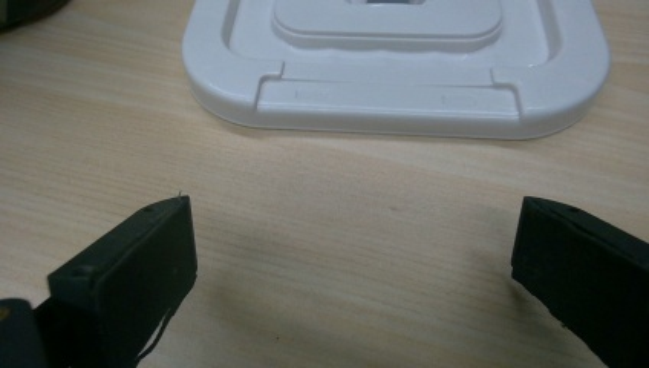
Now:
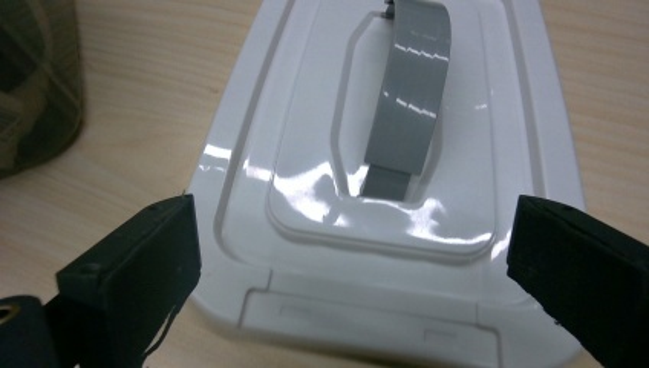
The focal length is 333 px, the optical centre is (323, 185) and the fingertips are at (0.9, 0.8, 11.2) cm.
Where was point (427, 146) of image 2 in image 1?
out of view
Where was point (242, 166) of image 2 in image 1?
out of view
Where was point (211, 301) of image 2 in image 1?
[224, 87]
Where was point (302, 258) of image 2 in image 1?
[312, 58]
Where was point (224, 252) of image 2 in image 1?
[233, 54]
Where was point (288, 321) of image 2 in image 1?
[305, 102]
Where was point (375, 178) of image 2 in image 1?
out of view
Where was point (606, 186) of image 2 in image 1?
out of view
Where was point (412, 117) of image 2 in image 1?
out of view
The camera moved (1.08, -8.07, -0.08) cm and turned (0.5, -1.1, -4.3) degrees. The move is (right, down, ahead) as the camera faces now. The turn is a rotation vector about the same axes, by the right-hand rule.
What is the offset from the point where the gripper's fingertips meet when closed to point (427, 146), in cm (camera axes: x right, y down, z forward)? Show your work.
Same point in image 1: out of view, so can't triangulate
Depth ≈ 13.3 cm
Right of the camera = (x - centre x) · depth / focal length = (427 - 323) · 13.3 / 333 = 4.2 cm
Down from the camera = (y - centre y) · depth / focal length = (146 - 185) · 13.3 / 333 = -1.6 cm
From the fingertips = (right, down, depth) - fingertips = (4.2, -1.6, 13.3) - (0.9, 0.8, 11.2) = (3.3, -2.4, 2.1) cm
Between the fingers? no
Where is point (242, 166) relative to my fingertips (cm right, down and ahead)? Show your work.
Same point in image 1: out of view, so can't triangulate
Depth ≈ 15.9 cm
Right of the camera = (x - centre x) · depth / focal length = (242 - 323) · 15.9 / 333 = -3.9 cm
Down from the camera = (y - centre y) · depth / focal length = (166 - 185) · 15.9 / 333 = -0.9 cm
From the fingertips = (right, down, depth) - fingertips = (-3.9, -0.9, 15.9) - (0.9, 0.8, 11.2) = (-4.8, -1.7, 4.7) cm
Between the fingers? no
